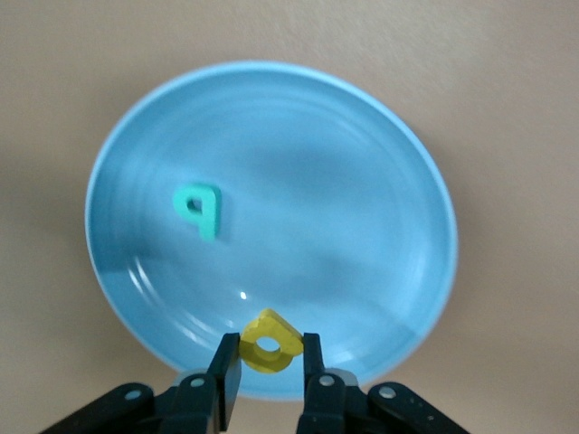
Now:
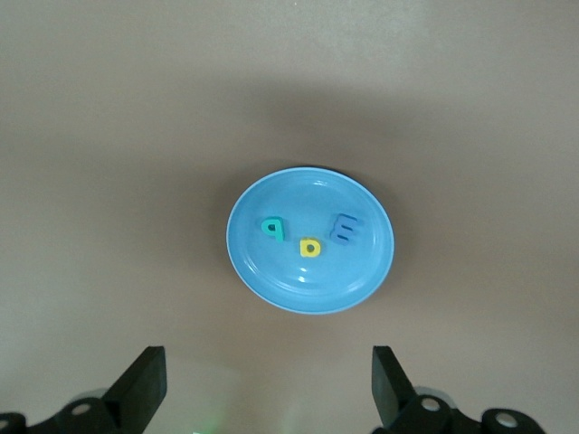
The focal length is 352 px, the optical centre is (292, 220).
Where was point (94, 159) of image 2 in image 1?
out of view
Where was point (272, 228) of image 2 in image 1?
[196, 207]
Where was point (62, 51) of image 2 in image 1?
out of view
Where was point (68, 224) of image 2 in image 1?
out of view
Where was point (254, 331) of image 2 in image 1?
hidden
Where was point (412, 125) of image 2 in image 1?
[556, 29]
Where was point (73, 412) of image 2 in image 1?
on the gripper
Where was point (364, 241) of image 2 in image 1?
[380, 272]
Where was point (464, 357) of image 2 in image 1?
out of view
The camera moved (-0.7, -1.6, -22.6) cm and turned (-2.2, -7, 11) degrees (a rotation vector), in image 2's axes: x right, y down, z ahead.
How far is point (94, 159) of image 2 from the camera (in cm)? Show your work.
Match in image 1: out of view, so can't triangulate
Depth: about 42.4 cm
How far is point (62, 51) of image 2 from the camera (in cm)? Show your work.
Match in image 1: out of view, so can't triangulate
Depth: about 37.4 cm
